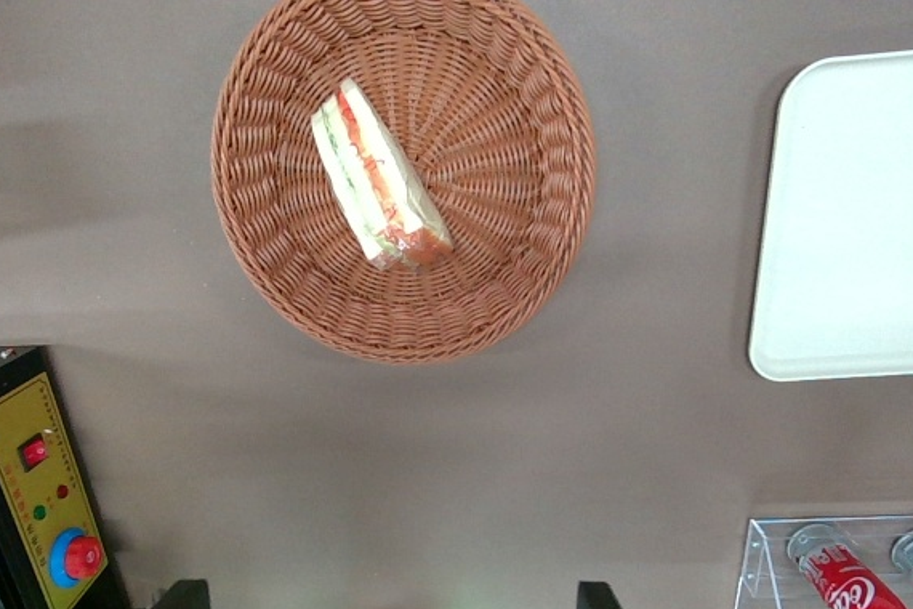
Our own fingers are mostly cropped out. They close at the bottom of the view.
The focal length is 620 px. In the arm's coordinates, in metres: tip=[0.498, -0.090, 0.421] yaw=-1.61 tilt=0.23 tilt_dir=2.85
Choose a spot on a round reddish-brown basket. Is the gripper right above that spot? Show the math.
Round reddish-brown basket: at (487, 271)
Where the gripper would land: (453, 275)
Error right in the picture ≈ 0.030 m
Error up in the picture ≈ 0.003 m
Picture right, in the arm's axes = (cos(yaw), sin(yaw)) = (cos(-1.61), sin(-1.61)) = (-0.039, -0.999)
Picture up, in the arm's axes = (-sin(yaw), cos(yaw)) = (0.999, -0.039)
Move = error right × picture right + error up × picture up = 0.030 × (-0.039, -0.999) + 0.003 × (0.999, -0.039) = (0.002, -0.030) m
Target = tip + move = (0.498, -0.090) + (0.002, -0.030) = (0.500, -0.120) m
Distance to move = √(0.002² + (-0.030)²) = 0.030 m
Lined up (within 0.02 m)? 0.030 ≥ 0.02, so no
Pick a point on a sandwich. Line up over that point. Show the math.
Sandwich: at (378, 175)
Where the gripper would land: (453, 275)
Error right in the picture ≈ -0.048 m
Error up in the picture ≈ 0.087 m
Picture right, in the arm's axes = (cos(yaw), sin(yaw)) = (cos(-1.61), sin(-1.61)) = (-0.039, -0.999)
Picture up, in the arm's axes = (-sin(yaw), cos(yaw)) = (0.999, -0.039)
Move = error right × picture right + error up × picture up = -0.048 × (-0.039, -0.999) + 0.087 × (0.999, -0.039) = (0.089, 0.045) m
Target = tip + move = (0.498, -0.090) + (0.089, 0.045) = (0.587, -0.045) m
Distance to move = √(0.089² + 0.045²) = 0.100 m
Lined up already (within 0.02 m)? 0.100 ≥ 0.02, so no
